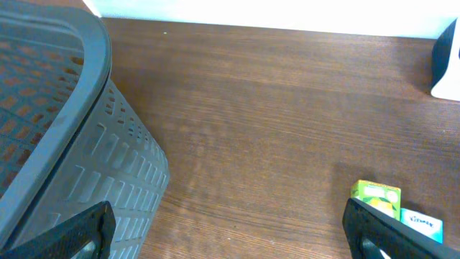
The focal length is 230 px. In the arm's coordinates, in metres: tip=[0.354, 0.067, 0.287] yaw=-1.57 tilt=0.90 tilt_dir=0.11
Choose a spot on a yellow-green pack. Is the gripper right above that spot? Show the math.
Yellow-green pack: at (381, 195)
Where the gripper would land: (254, 233)
Error right in the image ≈ 0.177 m
Error up in the image ≈ 0.047 m
Image right, in the arm's axes = (cos(yaw), sin(yaw)) = (cos(-1.57), sin(-1.57)) = (0.001, -1.000)
Image up, in the arm's axes = (-sin(yaw), cos(yaw)) = (1.000, 0.001)
Move = error right × image right + error up × image up = 0.177 × (0.001, -1.000) + 0.047 × (1.000, 0.001) = (0.047, -0.177) m
Goal = tip + move = (0.354, 0.067) + (0.047, -0.177) = (0.401, -0.110) m
Length of the move = √(0.047² + (-0.177)²) = 0.183 m
Lined up (within 0.02 m)? 0.183 ≥ 0.02, so no
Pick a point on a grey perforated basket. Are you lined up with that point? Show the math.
Grey perforated basket: at (82, 158)
Where the gripper would land: (254, 233)
Error right in the image ≈ -0.118 m
Error up in the image ≈ 0.045 m
Image right, in the arm's axes = (cos(yaw), sin(yaw)) = (cos(-1.57), sin(-1.57)) = (0.001, -1.000)
Image up, in the arm's axes = (-sin(yaw), cos(yaw)) = (1.000, 0.001)
Move = error right × image right + error up × image up = -0.118 × (0.001, -1.000) + 0.045 × (1.000, 0.001) = (0.045, 0.118) m
Goal = tip + move = (0.354, 0.067) + (0.045, 0.118) = (0.399, 0.185) m
Length of the move = √(0.045² + 0.118²) = 0.126 m
Lined up (within 0.02 m)? 0.126 ≥ 0.02, so no
